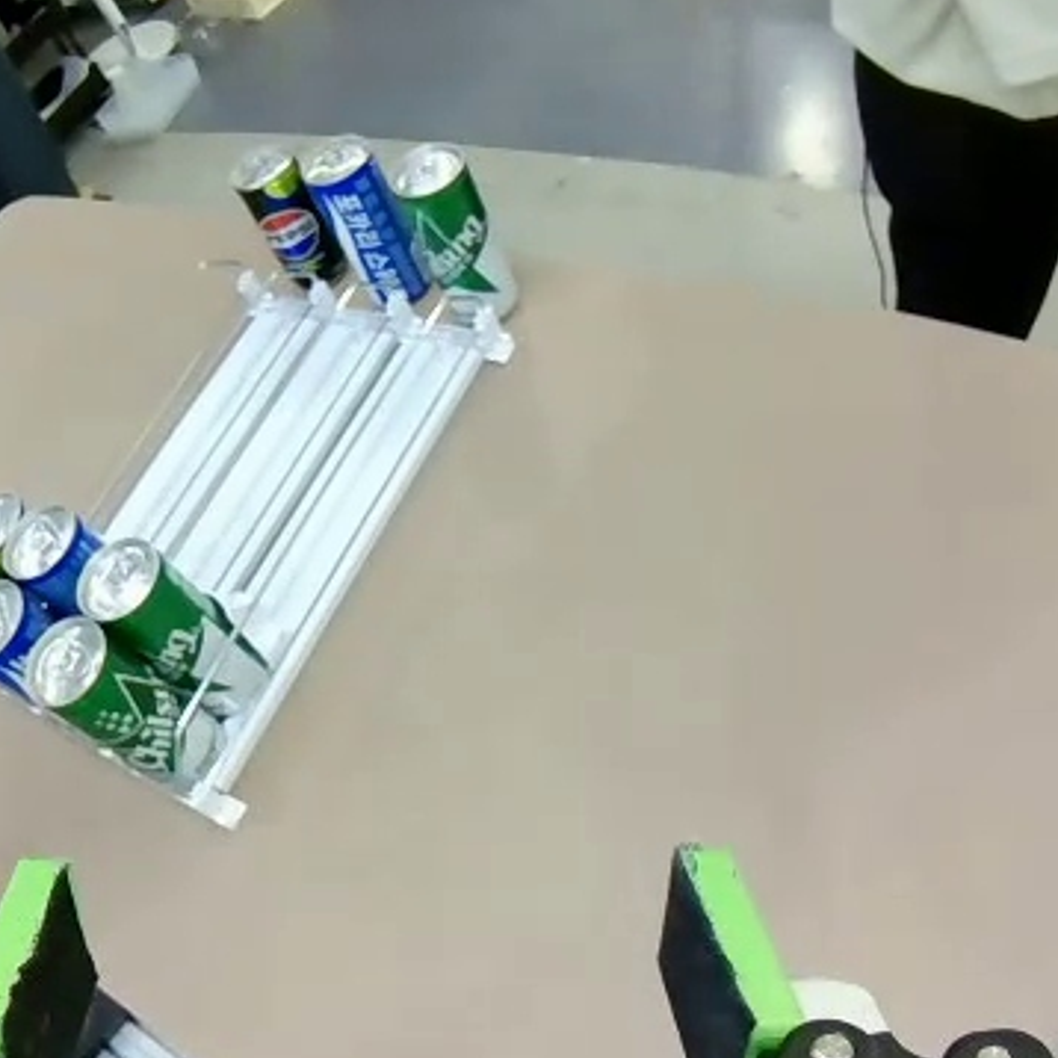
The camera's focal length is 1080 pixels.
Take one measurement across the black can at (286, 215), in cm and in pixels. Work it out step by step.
True size ≈ 11.5 cm
Edges: (253, 151), (320, 280)
Size in the image = √((320 − 253)² + (280 − 151)²) = 145 px
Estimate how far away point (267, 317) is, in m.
0.848
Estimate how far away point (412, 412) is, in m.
0.736
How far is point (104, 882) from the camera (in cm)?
63.6
